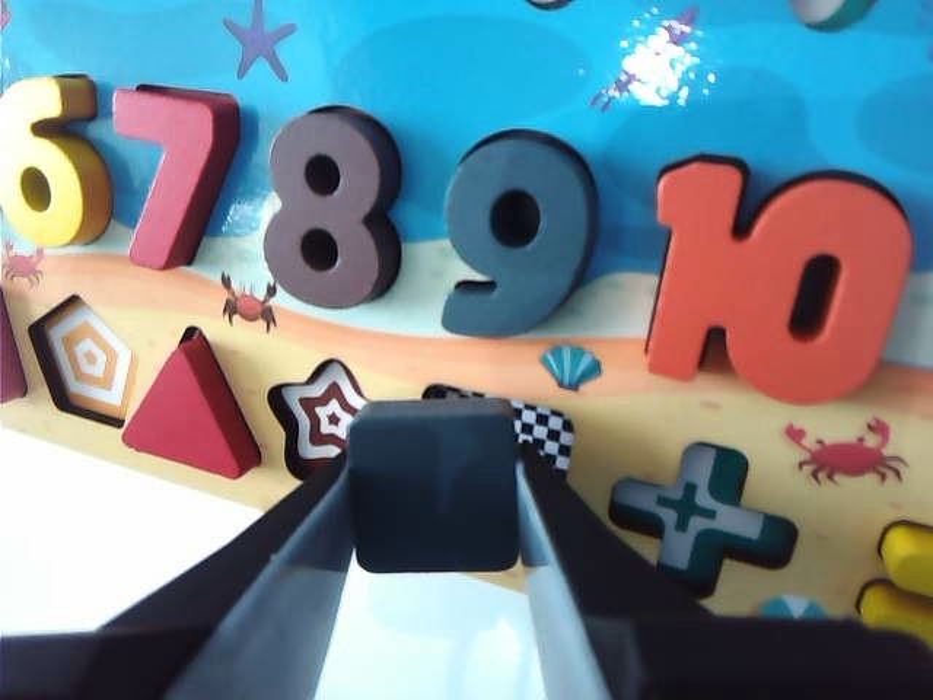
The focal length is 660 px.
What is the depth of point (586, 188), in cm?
11.6
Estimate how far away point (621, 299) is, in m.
0.125
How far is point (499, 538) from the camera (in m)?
0.127
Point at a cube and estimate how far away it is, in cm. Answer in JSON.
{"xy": [435, 486], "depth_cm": 12.5}
